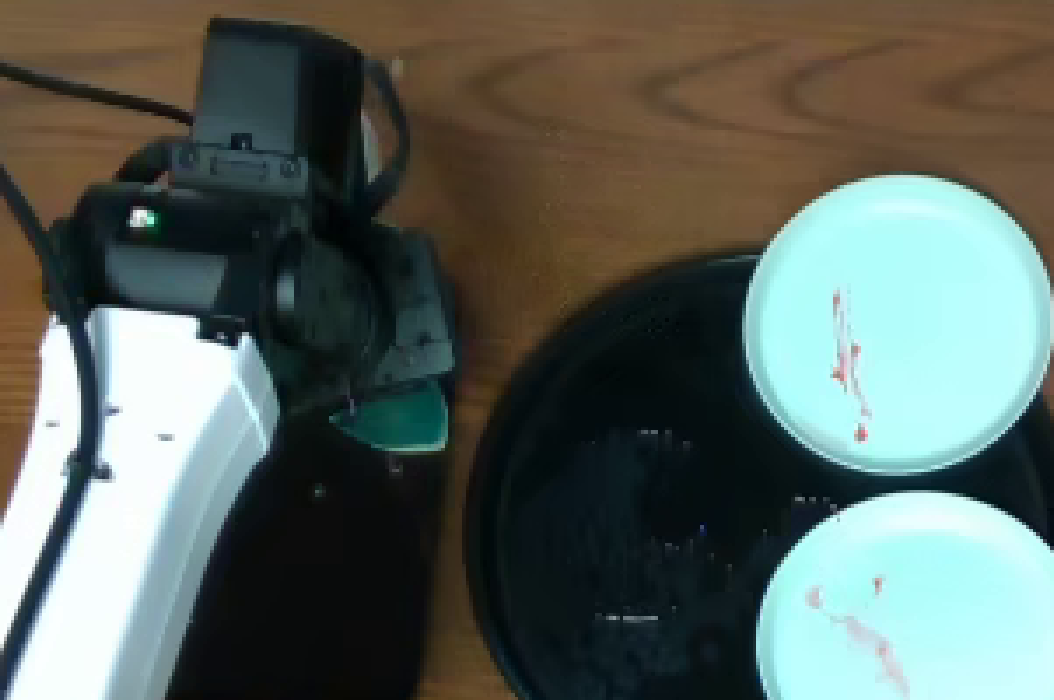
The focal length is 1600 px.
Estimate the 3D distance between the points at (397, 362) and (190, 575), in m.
0.217
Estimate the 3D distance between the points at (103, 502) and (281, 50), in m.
0.196
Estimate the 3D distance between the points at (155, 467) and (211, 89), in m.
0.171
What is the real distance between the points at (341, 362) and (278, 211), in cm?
13.2
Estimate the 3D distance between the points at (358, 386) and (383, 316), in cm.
3.6
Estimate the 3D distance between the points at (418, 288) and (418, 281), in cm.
0.3
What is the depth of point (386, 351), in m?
0.698
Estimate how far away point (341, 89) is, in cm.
60.3
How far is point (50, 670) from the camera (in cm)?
44.2
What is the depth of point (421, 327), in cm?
69.7
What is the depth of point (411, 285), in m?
0.697
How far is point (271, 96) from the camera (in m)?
0.574
